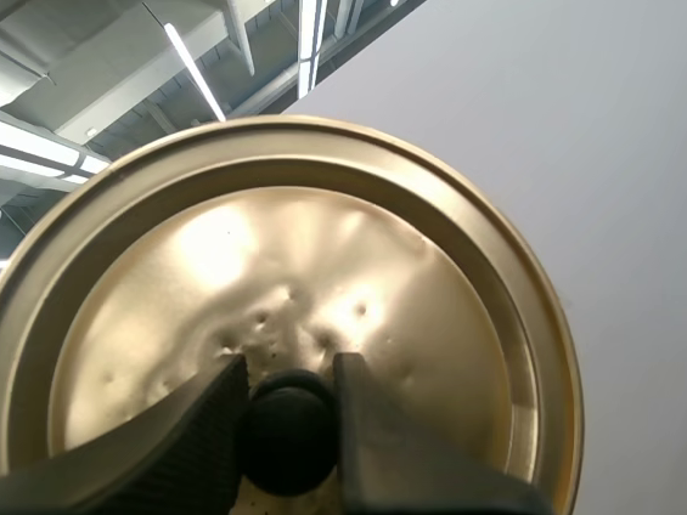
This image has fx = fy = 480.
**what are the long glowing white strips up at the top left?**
they're ceiling lights.

**Kindly provide the distance between the gold lid at (264, 289) and the spot at pixel (598, 304). Report lengths in cm. No need to be exact.**
43 centimeters

**Guess how far the gold lid at (264, 289) is from the lens. Report lengths in cm. No need to be exact.**
15 centimeters

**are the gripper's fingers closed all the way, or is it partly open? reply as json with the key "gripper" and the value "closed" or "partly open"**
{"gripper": "partly open"}

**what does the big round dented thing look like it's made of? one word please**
metal

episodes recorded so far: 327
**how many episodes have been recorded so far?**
327 episodes

